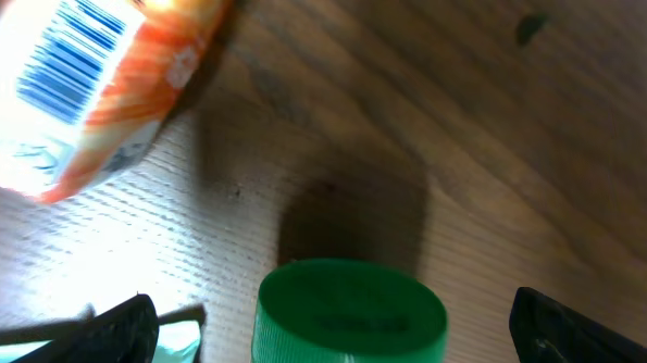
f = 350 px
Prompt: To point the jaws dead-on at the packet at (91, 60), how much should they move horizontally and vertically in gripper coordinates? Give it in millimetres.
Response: The gripper should go 50 mm left and 66 mm up.

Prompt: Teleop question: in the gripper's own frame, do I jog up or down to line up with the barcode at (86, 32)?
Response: Move up.

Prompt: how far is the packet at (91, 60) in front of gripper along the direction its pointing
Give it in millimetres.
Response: I'd say 8 mm.

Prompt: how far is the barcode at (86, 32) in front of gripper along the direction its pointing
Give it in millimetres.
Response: I'd say 9 mm.

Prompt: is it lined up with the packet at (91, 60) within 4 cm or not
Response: no

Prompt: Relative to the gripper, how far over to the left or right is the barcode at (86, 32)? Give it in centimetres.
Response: 5.0 cm left, roughly.

